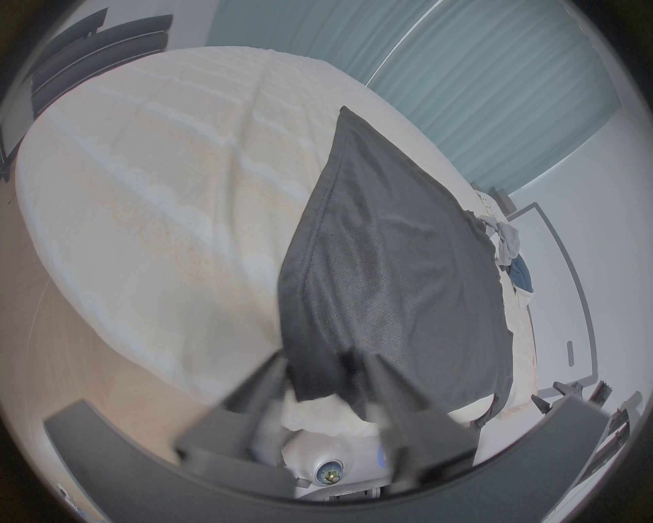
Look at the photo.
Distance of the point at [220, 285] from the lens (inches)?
3.3 in
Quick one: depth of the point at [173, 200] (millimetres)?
84 mm
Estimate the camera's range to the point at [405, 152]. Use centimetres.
36.0 cm
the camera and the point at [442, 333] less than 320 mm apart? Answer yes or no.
yes
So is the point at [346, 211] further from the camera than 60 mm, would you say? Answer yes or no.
yes
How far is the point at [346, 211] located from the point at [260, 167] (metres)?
0.081 m
